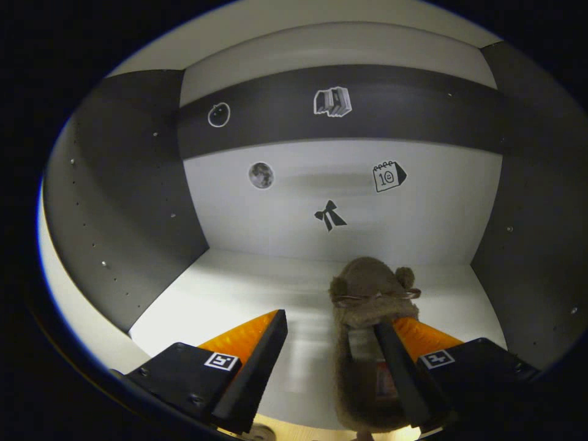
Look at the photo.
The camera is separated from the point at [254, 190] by 27.7cm.
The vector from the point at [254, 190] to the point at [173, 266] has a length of 21.1cm.
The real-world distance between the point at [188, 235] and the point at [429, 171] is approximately 39.7cm.
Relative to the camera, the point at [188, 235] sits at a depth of 32.6cm.
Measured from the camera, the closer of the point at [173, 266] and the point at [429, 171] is the point at [429, 171].
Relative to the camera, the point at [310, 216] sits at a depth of 26.8cm.
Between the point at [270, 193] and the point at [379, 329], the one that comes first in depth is the point at [379, 329].
